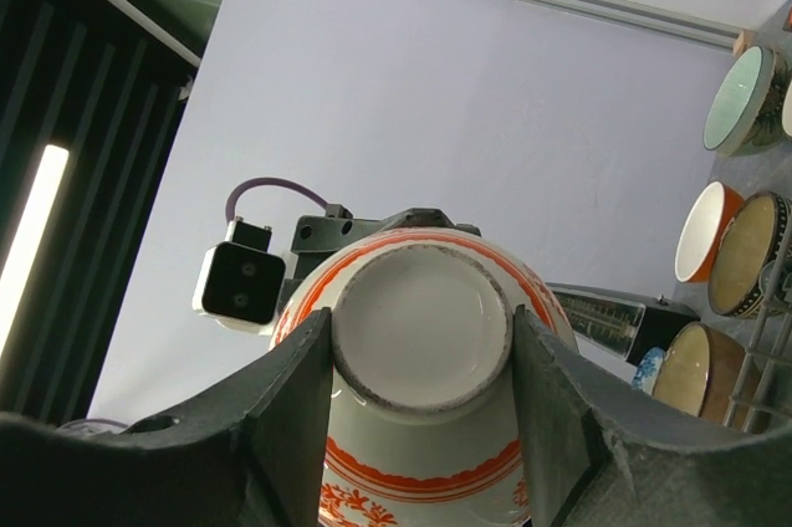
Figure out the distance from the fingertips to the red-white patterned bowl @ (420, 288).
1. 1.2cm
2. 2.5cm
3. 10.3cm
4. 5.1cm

1

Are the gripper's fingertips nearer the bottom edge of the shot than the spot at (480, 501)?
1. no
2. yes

1

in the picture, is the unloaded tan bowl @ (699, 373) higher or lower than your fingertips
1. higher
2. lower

2

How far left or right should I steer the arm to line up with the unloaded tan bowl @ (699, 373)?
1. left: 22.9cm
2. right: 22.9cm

2

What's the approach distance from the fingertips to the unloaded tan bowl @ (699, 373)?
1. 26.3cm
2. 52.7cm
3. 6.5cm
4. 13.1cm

4

